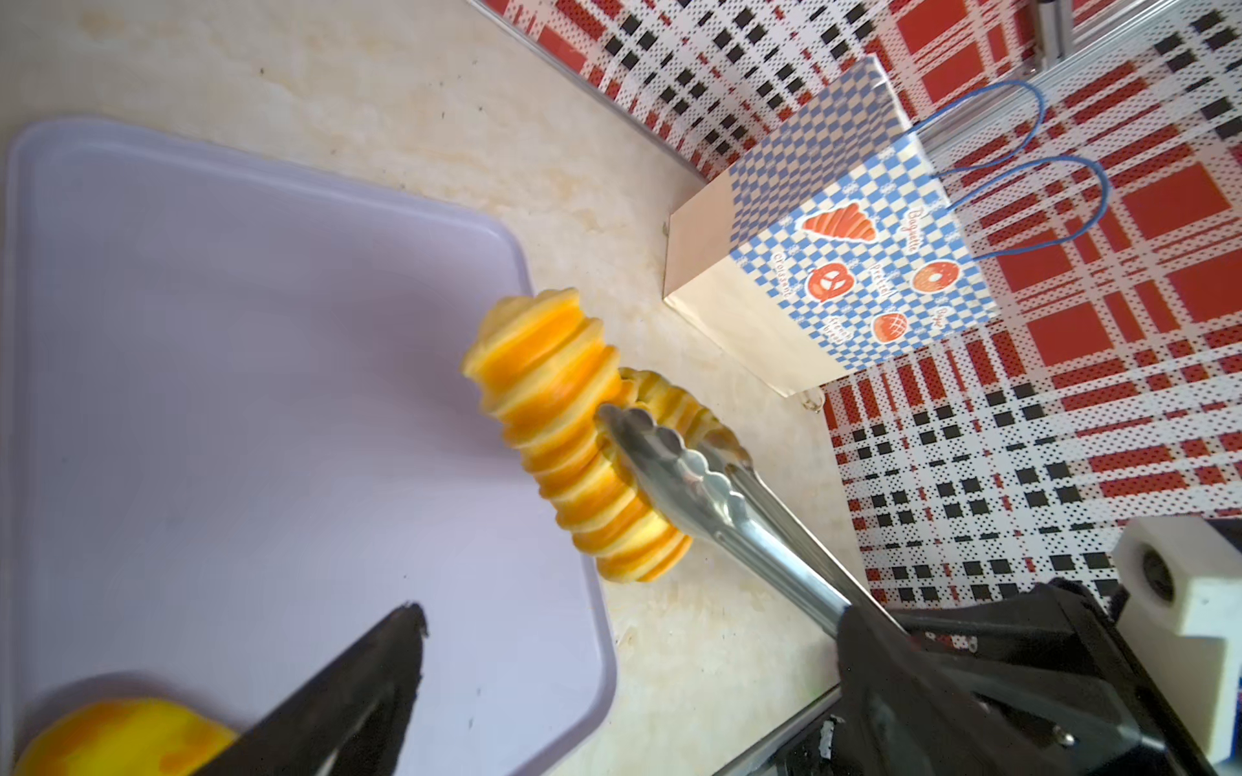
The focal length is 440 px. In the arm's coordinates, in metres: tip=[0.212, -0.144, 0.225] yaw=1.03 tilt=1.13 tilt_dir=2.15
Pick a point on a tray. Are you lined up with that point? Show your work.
Tray: at (261, 475)
Spot straight below the gripper: (354, 634)
Offset right in the image ≈ -0.061 m
Offset up in the image ≈ 0.069 m
Image right, in the arm's axes = (cos(yaw), sin(yaw)) = (cos(1.03), sin(1.03)) = (0.515, 0.857)
Image up, in the arm's axes = (-sin(yaw), cos(yaw)) = (-0.857, 0.515)
Move = offset right × image right + offset up × image up = -0.061 × (0.515, 0.857) + 0.069 × (-0.857, 0.515) = (-0.091, -0.017) m
Goal = tip + move = (0.212, -0.144) + (-0.091, -0.017) = (0.121, -0.161) m
Distance to move = √((-0.091)² + (-0.017)²) = 0.093 m
Lined up (within 0.02 m)? 0.093 ≥ 0.02, so no
